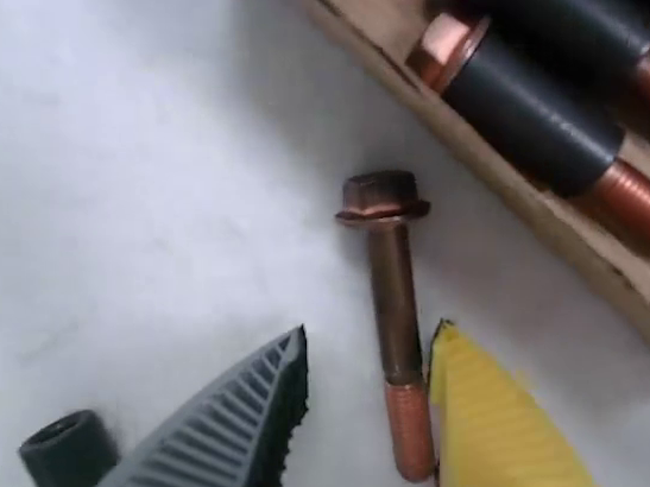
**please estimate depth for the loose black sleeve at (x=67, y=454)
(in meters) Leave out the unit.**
0.130

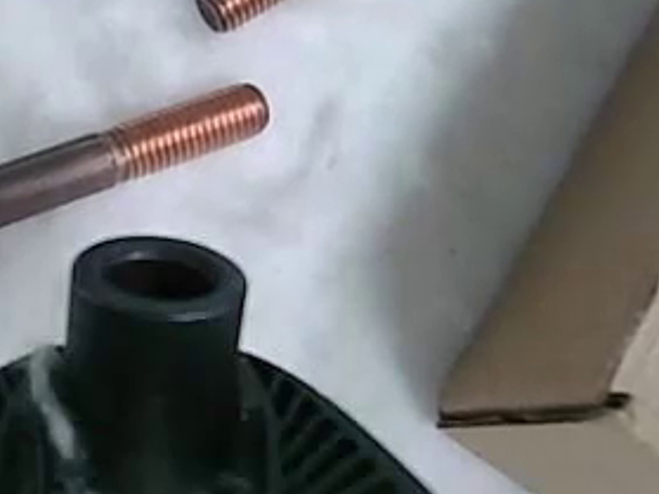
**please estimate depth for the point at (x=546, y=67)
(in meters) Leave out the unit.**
0.209

